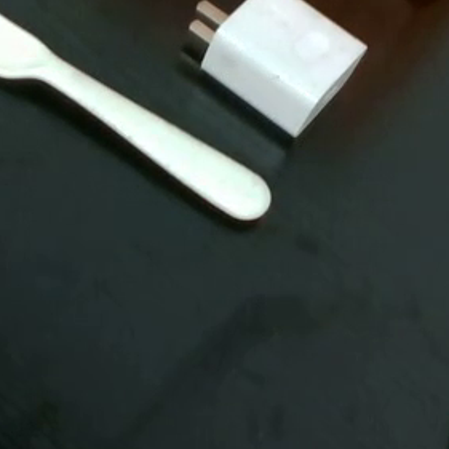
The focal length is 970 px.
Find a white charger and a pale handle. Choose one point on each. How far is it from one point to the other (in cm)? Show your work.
White charger: pixel (286, 58), depth: about 40.0 cm
Pale handle: pixel (200, 168), depth: about 39.0 cm
Difference across the image: about 5.8 cm
Depth difference = 40.0 - 39.0 = 1.0 cm
Distance = sqrt(difference across the image^2 + depth difference^2) = sqrt(5.8^2 + 1.0^2) = 5.9 cm
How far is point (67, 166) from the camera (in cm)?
38.1
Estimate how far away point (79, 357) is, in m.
0.34
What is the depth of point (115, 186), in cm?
38.2
